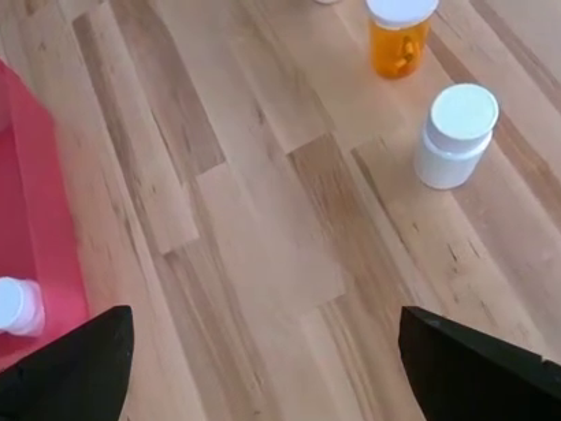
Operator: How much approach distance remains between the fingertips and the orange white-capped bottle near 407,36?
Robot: 229 millimeters.
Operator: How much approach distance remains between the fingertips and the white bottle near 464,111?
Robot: 165 millimeters.
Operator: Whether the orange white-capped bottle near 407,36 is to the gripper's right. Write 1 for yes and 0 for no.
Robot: 1
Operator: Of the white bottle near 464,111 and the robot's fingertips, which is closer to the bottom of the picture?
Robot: The robot's fingertips.
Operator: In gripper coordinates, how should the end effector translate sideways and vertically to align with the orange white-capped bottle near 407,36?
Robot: Right by 107 millimeters, up by 84 millimeters.
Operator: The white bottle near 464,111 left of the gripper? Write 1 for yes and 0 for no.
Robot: 0
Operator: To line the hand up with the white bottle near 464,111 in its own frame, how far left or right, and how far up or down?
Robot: Right by 121 millimeters, up by 40 millimeters.
